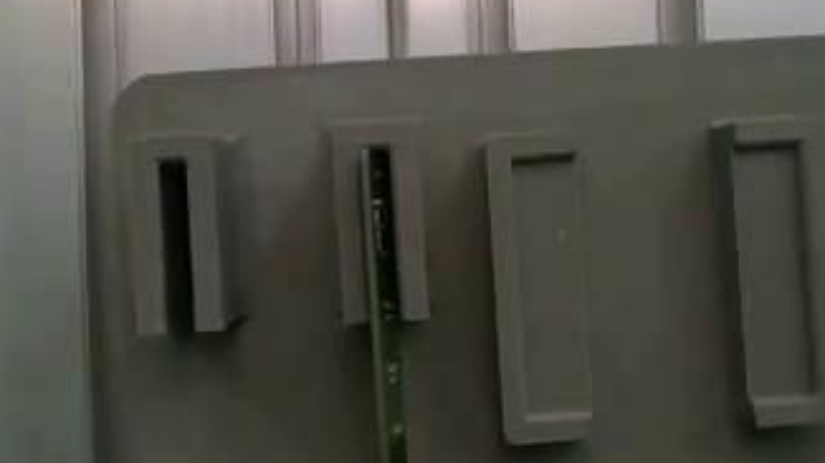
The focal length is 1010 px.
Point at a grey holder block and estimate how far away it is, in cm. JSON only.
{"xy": [775, 213], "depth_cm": 19.1}
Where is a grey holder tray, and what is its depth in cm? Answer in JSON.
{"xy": [719, 340], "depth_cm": 19.7}
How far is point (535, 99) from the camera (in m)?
0.198
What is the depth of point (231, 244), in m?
0.185
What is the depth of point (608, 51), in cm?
20.1
